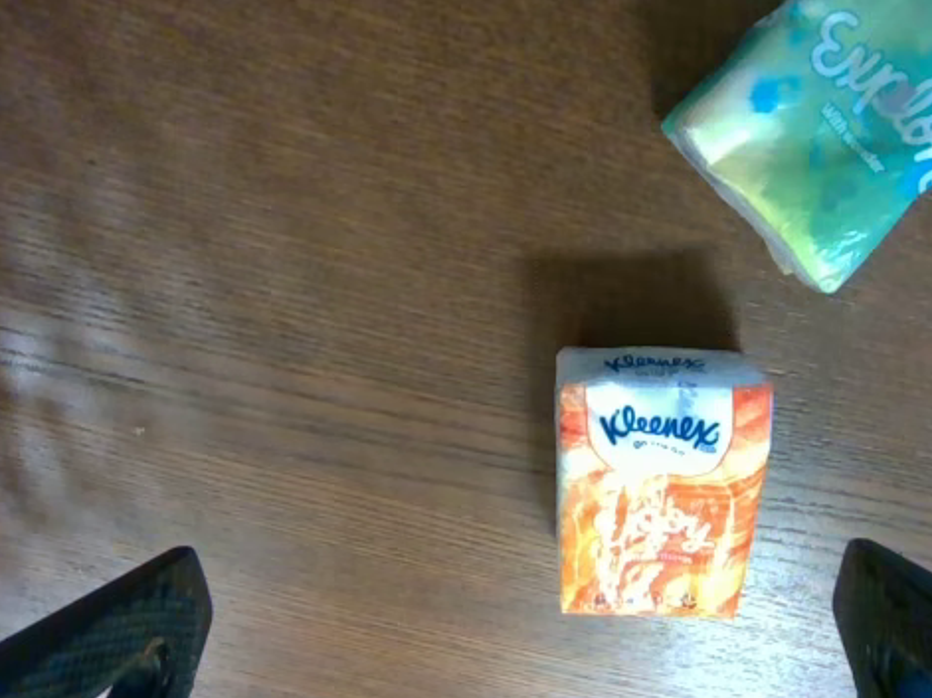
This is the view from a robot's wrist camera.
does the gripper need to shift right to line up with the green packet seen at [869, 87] Yes.
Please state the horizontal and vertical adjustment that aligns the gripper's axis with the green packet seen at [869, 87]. 6.9 cm right, then 6.4 cm up.
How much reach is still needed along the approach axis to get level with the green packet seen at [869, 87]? 6.7 cm.
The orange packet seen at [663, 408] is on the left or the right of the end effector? Right.
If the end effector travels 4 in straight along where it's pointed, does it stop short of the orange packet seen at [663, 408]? No.
